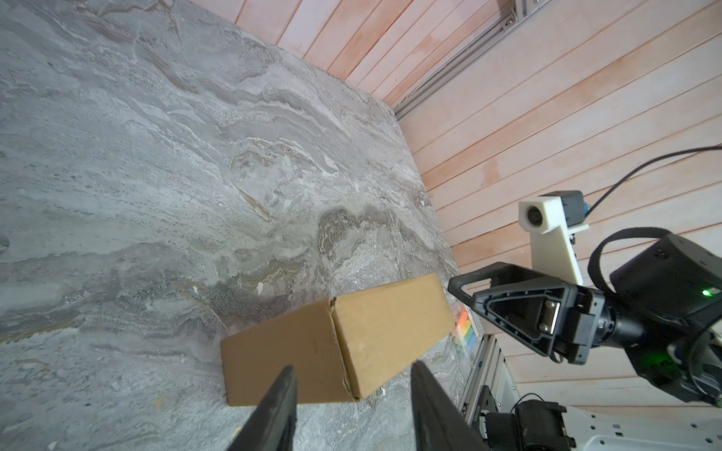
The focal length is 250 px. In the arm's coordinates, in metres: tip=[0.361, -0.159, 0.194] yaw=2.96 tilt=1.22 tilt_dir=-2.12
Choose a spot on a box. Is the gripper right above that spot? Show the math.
Box: pixel (332, 343)
Spot straight below the gripper: (195, 396)
Error right in the picture ≈ 0.015 m
Error up in the picture ≈ 0.017 m
Picture right, in the arm's axes = (cos(yaw), sin(yaw)) = (cos(2.96), sin(2.96)) = (-0.984, 0.181)
Picture up, in the arm's axes = (-sin(yaw), cos(yaw)) = (-0.181, -0.984)
Move = error right · picture right + error up · picture up = 0.015 · (-0.984, 0.181) + 0.017 · (-0.181, -0.984) = (-0.018, -0.014) m
Target = tip + move = (0.361, -0.159) + (-0.018, -0.014) = (0.343, -0.173) m
Distance to move = √((-0.018)² + (-0.014)²) = 0.023 m
Lined up (within 0.02 m)? 0.023 ≥ 0.02, so no
